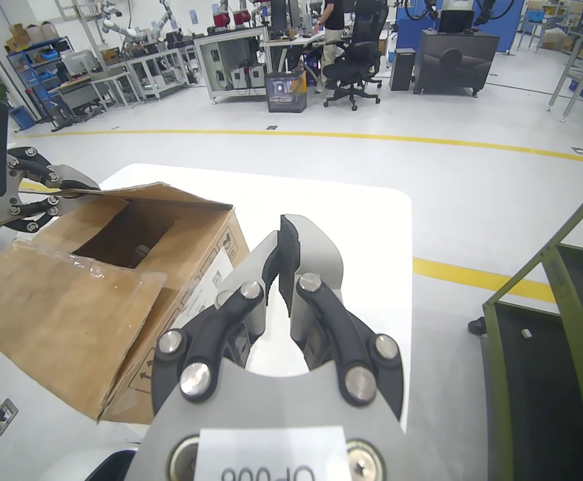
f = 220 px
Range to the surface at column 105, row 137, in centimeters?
309.3
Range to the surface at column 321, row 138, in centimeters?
214.1
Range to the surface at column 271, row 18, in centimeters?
251.8
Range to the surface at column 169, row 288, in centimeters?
23.9
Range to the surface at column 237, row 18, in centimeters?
317.2
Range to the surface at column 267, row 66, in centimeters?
288.6
